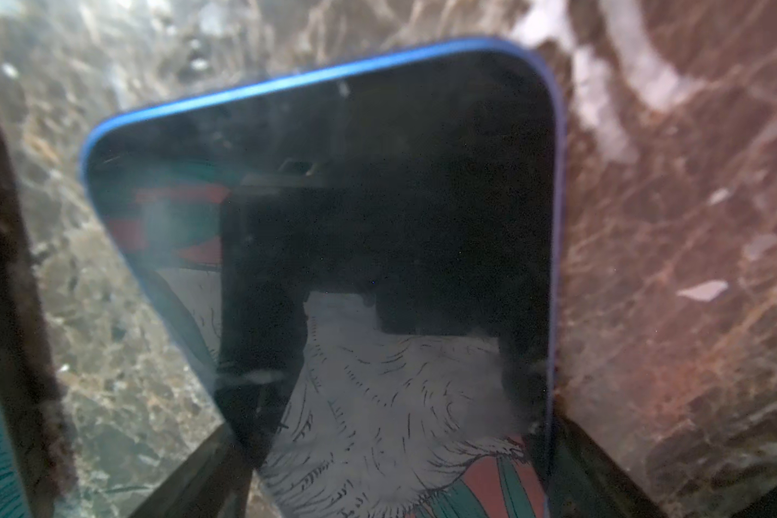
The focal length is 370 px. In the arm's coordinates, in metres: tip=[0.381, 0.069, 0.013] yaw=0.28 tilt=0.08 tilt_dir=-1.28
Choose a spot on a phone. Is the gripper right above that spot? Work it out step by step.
Phone: pixel (329, 210)
Going straight down, the gripper lands at: (395, 437)
Gap right in the picture ≈ -0.011 m
Gap up in the picture ≈ 0.063 m
Picture right, in the arm's axes = (cos(yaw), sin(yaw)) = (cos(0.28), sin(0.28)) = (0.961, 0.276)
Picture up, in the arm's axes = (-sin(yaw), cos(yaw)) = (-0.276, 0.961)
Move = gap right * picture right + gap up * picture up = -0.011 * (0.961, 0.276) + 0.063 * (-0.276, 0.961) = (-0.028, 0.058) m
Target = tip + move = (0.381, 0.069) + (-0.028, 0.058) = (0.353, 0.127) m
Distance to move = sqrt((-0.028)^2 + 0.058^2) = 0.064 m
Lined up (within 0.02 m)? 0.064 >= 0.02, so no
